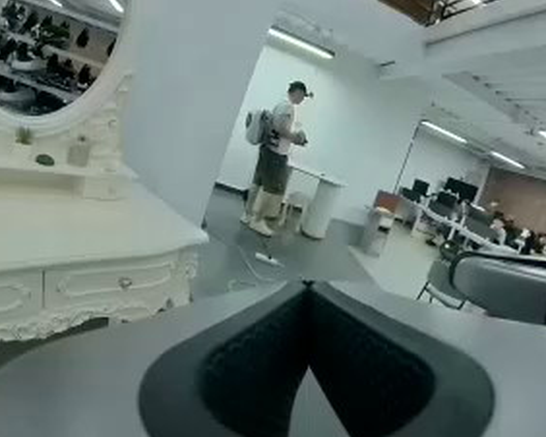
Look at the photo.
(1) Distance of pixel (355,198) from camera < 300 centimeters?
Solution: Nope.
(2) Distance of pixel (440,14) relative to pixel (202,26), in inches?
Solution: ~126.7 inches
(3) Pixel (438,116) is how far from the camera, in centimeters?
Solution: 421.1 centimeters, roughly.
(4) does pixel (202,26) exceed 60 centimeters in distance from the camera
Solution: Yep.
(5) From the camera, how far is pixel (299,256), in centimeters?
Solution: Pixel (299,256) sits about 317.5 centimeters away.
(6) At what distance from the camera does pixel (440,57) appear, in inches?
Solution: Pixel (440,57) sits about 94.3 inches away.
